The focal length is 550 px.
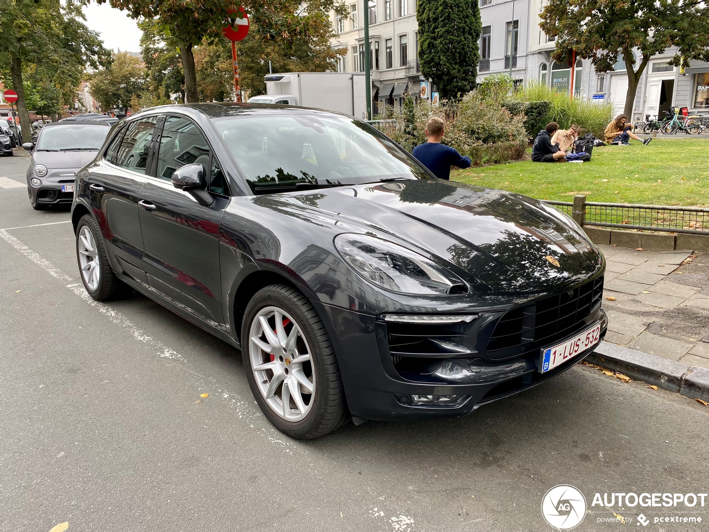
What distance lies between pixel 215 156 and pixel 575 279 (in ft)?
7.27

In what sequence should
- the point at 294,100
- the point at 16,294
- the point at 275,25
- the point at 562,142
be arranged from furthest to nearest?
the point at 294,100, the point at 562,142, the point at 275,25, the point at 16,294

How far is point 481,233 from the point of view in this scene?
2.85m

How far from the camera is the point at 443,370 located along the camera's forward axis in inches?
95.3

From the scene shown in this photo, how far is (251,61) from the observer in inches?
1436

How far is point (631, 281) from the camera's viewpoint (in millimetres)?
5180

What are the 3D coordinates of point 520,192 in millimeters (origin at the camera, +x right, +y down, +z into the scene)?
(2701, -1190, 8984)

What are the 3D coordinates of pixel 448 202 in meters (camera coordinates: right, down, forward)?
(0.56, -0.38, 3.28)

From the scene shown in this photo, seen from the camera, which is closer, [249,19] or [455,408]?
[455,408]

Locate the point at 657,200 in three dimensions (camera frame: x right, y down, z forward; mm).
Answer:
(4218, -916, 7676)

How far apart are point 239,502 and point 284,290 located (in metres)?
0.99

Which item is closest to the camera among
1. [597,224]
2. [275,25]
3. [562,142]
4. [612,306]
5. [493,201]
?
[493,201]

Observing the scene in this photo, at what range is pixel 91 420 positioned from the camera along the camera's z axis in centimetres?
315

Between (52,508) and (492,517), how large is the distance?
190 cm

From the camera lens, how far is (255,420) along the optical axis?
3.13 m

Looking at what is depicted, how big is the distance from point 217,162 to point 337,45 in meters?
53.3

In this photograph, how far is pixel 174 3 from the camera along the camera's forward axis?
825 cm

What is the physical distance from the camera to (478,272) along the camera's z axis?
2.53 meters

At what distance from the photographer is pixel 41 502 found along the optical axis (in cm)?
245

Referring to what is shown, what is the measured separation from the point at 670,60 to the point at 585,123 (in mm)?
15109

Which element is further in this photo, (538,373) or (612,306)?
(612,306)

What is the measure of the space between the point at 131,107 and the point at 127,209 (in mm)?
75983

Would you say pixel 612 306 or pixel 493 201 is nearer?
pixel 493 201
